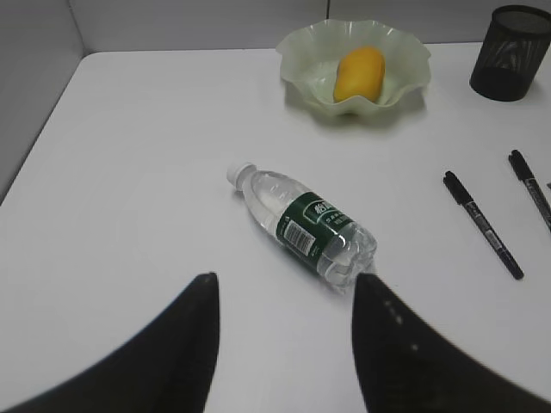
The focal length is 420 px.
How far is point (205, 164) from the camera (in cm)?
51.0
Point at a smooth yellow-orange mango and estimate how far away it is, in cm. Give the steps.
Position in the image: (360, 75)
Edges: (337, 74), (384, 74)
Span in pixels = 384 - 337 = 47 px
Physical span ≈ 6.3 cm
Depth = focal length · physical span / span in pixels = 420 · 6.3 / 47 = 56.3 cm
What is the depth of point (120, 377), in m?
0.07
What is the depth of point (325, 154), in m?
0.52
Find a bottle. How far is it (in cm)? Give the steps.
Position in the image: (303, 221)
Edges: (278, 241), (317, 195)
Span in pixels = √((317 - 278)² + (241 - 195)²) = 60 px
Physical span ≈ 5.7 cm
Depth = focal length · physical span / span in pixels = 420 · 5.7 / 60 = 39.9 cm
